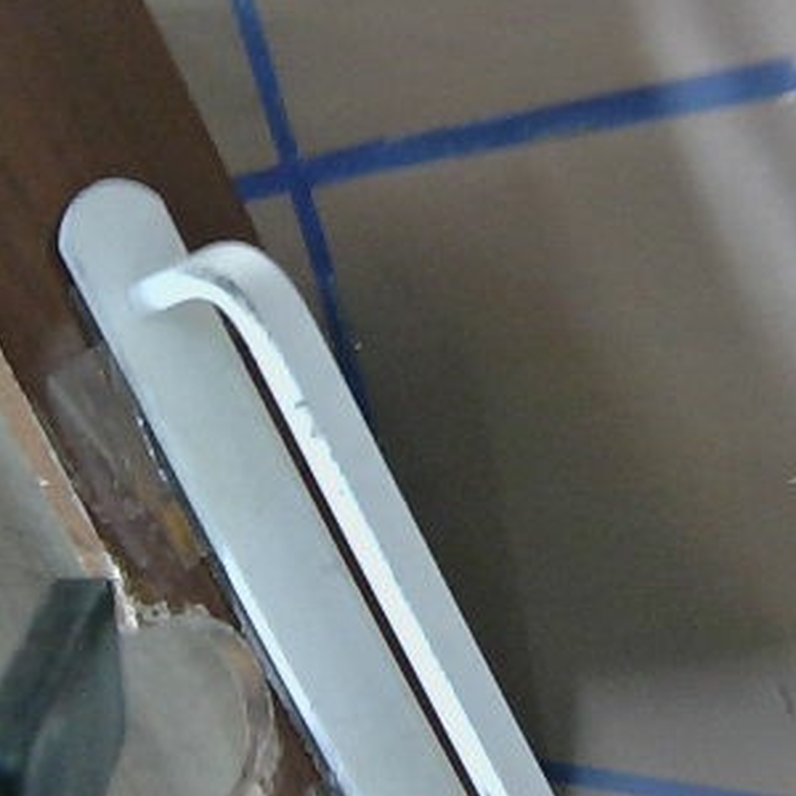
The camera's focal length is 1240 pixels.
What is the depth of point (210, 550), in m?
0.247
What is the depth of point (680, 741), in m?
0.418
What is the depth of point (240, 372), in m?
0.255
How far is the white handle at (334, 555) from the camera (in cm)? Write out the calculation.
Actual size: about 3.7 cm
Edges: (243, 602), (408, 517)
Size in pixels = sqrt((408 - 243)^2 + (602 - 517)^2) = 186 px
Distance = focal length * actual size / size in pixels = 1240 * 3.7 / 186 = 24.7 cm
